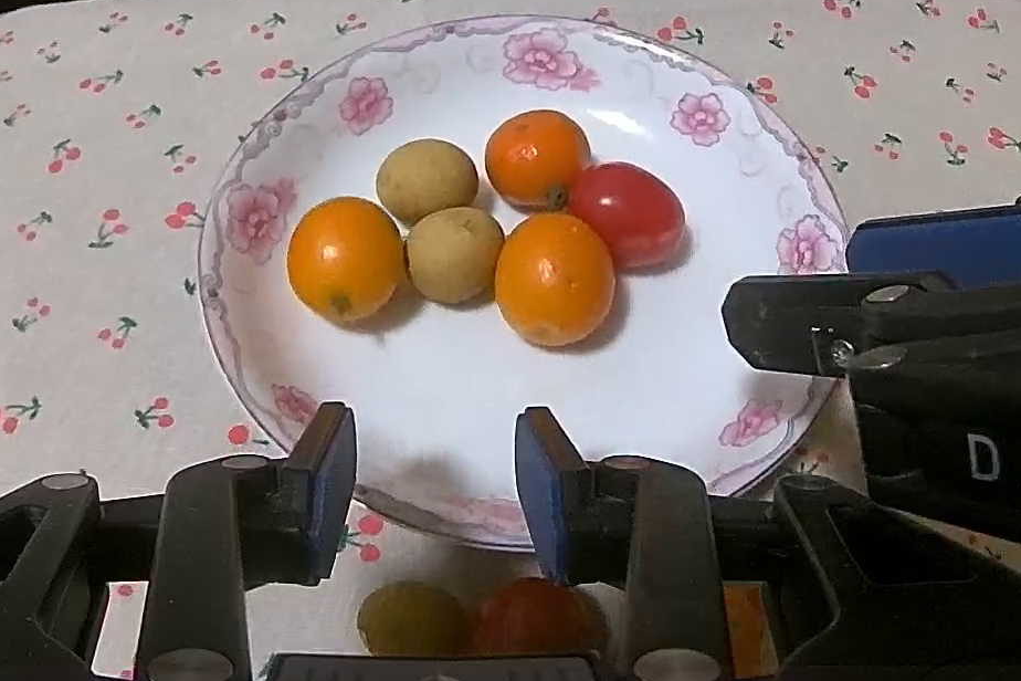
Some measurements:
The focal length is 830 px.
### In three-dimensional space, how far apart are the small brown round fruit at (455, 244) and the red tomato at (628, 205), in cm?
That's roughly 5.2 centimeters.

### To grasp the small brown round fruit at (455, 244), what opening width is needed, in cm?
Roughly 2.6 centimeters.

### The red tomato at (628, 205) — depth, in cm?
About 23.8 centimeters.

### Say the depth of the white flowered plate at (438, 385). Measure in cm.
It's roughly 23.3 centimeters from the lens.

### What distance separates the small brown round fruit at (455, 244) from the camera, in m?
0.233 meters or so.

